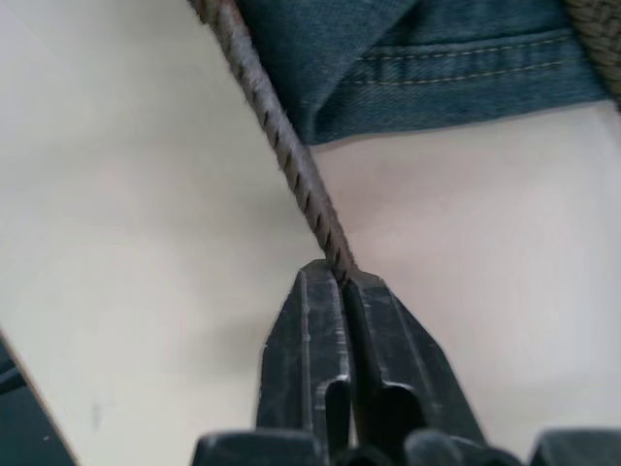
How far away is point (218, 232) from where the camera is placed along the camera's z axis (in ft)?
0.353

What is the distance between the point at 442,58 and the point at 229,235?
3.05 inches

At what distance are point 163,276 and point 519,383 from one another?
0.119 m

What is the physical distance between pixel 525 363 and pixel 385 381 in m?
0.090

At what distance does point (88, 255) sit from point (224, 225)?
0.126 feet

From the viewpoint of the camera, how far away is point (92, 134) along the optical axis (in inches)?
3.95

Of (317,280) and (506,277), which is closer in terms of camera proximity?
(317,280)

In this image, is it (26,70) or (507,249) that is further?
(507,249)

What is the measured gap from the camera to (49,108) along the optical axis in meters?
0.098

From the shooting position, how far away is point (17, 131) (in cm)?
9.8

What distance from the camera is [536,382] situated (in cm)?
12.7

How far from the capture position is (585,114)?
0.379 feet

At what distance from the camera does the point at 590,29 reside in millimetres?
107

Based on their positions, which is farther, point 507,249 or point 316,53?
point 507,249

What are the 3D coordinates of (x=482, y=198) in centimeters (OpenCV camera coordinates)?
(5.2, -1.0, 11.6)

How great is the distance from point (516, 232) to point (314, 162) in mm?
67

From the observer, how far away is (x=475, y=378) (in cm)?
12.4

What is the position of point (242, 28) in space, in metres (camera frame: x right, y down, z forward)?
(-0.016, -0.048, 0.090)

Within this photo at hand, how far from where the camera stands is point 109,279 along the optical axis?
0.350ft

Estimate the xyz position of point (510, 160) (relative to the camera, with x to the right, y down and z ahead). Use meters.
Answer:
(0.061, -0.021, 0.115)

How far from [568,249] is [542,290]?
0.050 ft
